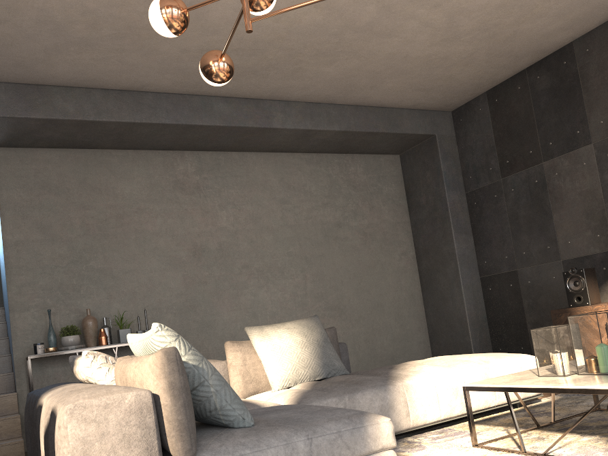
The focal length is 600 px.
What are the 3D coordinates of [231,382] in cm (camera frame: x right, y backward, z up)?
(-44, -362, -94)

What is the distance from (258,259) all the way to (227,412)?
4523 mm

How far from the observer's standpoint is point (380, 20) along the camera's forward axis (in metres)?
4.95

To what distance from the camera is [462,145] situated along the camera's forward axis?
7.19 metres

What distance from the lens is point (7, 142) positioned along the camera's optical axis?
5578 millimetres

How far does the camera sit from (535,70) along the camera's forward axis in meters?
6.23

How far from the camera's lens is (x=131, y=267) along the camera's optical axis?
19.5 ft

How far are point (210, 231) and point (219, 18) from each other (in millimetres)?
2440

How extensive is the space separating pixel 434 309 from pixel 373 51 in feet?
10.8

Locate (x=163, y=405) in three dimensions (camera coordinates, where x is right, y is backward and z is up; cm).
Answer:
(-44, -185, -55)

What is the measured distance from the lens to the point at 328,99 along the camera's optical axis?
6442 millimetres

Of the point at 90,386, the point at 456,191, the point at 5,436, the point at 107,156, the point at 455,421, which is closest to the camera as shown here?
the point at 90,386

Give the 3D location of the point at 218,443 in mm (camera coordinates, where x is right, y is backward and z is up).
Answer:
(-280, -1938, -708)

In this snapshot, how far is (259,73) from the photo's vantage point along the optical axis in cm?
560

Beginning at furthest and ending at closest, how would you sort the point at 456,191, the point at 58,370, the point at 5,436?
1. the point at 456,191
2. the point at 58,370
3. the point at 5,436

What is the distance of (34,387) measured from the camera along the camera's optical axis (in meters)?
5.33

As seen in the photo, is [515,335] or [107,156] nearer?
[107,156]

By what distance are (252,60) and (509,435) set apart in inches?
148

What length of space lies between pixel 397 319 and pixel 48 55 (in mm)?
4642

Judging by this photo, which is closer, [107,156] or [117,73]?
[117,73]

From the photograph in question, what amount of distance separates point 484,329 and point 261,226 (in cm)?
283

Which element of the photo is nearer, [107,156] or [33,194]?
[33,194]

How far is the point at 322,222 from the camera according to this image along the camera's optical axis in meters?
7.06
